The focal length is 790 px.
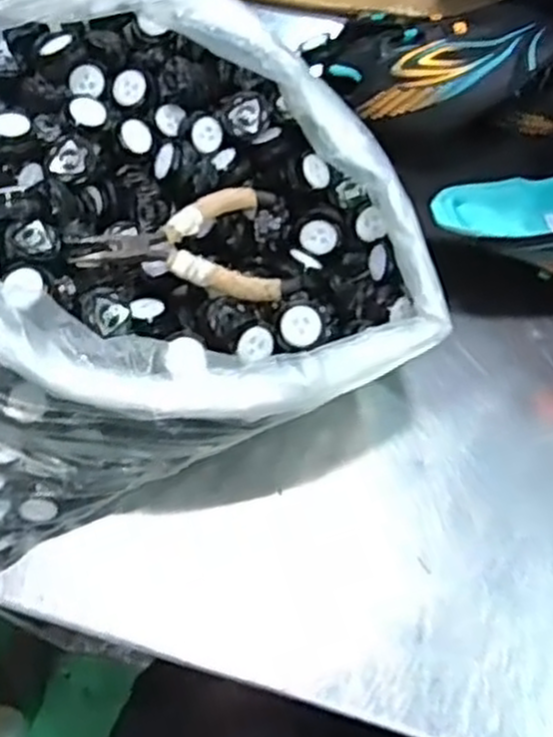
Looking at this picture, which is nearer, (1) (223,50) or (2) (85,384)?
(2) (85,384)

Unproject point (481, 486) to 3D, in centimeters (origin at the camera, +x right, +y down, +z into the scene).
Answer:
(11.7, 6.5, 49.0)

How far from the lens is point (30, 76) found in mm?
414

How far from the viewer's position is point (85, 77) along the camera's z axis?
0.429 m

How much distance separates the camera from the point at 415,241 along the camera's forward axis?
16.17 inches

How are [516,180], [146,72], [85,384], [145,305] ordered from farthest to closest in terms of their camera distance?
[516,180], [146,72], [145,305], [85,384]

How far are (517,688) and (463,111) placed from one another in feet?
1.096

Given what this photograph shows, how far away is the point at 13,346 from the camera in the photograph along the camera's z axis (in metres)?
0.335

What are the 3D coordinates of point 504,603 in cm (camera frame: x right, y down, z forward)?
(12.1, 12.4, 46.9)

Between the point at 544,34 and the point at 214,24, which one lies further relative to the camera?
the point at 544,34

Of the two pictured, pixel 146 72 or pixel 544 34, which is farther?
pixel 544 34

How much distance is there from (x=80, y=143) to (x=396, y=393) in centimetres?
24.1

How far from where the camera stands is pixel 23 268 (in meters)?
0.357

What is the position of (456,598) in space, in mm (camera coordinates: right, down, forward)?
(96, 122, 469)

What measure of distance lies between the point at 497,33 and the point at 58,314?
1.127ft

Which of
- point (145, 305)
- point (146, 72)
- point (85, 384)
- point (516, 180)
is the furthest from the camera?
point (516, 180)

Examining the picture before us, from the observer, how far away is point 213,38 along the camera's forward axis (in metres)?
0.418

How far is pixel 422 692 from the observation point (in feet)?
1.473

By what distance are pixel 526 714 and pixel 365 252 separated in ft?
0.820

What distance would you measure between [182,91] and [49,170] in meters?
0.092

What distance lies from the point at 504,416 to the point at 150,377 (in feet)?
0.807

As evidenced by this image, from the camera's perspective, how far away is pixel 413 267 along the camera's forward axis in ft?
1.348

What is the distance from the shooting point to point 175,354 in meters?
0.370
